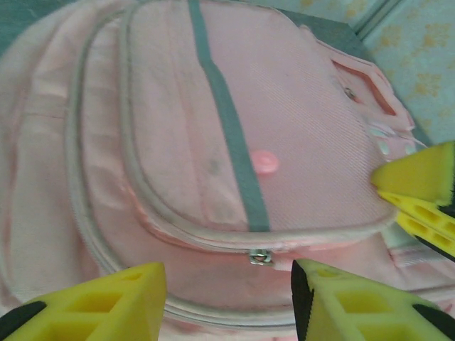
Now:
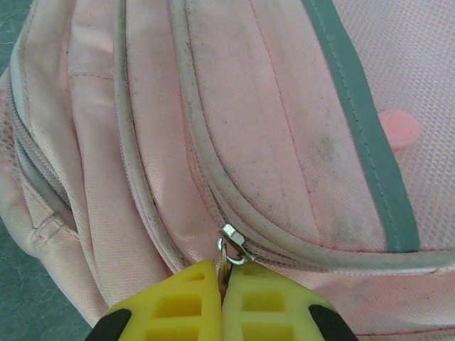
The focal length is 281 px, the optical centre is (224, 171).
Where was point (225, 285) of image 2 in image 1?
on the gripper
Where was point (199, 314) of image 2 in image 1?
on the gripper
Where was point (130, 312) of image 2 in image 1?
on the gripper
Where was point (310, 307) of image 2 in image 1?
on the gripper
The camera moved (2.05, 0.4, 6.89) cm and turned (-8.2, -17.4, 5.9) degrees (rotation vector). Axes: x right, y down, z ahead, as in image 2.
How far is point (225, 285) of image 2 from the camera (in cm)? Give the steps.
Same point in image 1: it moves with the camera, so can't triangulate
Depth ~ 7.4 cm
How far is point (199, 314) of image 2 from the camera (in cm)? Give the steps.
Same point in image 1: it moves with the camera, so can't triangulate
Depth ~ 6.4 cm
